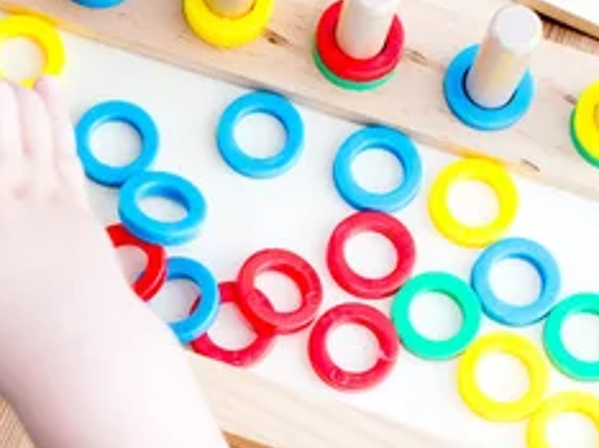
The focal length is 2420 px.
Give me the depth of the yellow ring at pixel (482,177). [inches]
Around 27 inches.
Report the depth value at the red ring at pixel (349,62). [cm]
Around 69 centimetres.
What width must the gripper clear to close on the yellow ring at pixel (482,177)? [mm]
Around 25 millimetres.
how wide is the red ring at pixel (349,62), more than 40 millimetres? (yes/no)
No.
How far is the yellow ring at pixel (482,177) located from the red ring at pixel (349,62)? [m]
Around 0.05 metres.
